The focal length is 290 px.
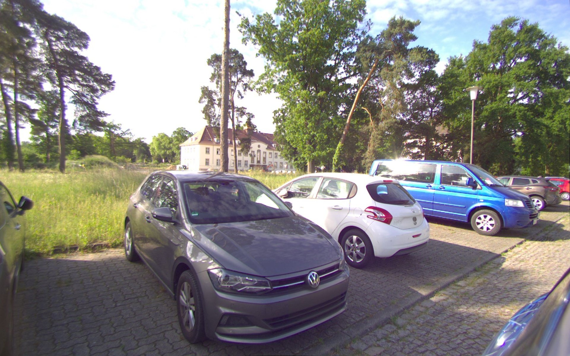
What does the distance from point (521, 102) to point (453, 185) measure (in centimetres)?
5252

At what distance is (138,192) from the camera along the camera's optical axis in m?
4.73

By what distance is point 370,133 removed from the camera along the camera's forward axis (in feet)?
124

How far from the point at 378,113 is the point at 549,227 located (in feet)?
102

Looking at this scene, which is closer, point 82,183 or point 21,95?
point 82,183

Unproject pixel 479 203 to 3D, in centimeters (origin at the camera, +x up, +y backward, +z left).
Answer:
(-76, -797, -536)

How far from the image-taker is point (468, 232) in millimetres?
7924

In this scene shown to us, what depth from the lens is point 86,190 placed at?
9338 mm

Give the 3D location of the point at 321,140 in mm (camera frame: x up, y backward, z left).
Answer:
(5153, -46465, -6326)

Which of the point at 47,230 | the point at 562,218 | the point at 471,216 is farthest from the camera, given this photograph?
the point at 562,218

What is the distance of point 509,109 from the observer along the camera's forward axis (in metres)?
44.6

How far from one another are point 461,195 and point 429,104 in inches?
1797

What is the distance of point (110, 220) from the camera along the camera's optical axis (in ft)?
20.8

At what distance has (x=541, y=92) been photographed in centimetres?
5050

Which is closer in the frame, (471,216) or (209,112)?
(471,216)

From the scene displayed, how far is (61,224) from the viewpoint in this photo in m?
5.51

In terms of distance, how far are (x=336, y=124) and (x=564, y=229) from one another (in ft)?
111

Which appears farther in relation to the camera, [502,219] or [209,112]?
[209,112]

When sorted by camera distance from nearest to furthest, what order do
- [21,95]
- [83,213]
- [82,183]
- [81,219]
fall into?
[81,219], [83,213], [82,183], [21,95]

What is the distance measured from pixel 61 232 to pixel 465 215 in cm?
956

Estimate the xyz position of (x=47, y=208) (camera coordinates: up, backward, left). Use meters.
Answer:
(-0.73, -6.63, 5.27)

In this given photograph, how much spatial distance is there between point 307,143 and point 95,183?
33.2m

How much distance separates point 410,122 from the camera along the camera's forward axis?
141 feet
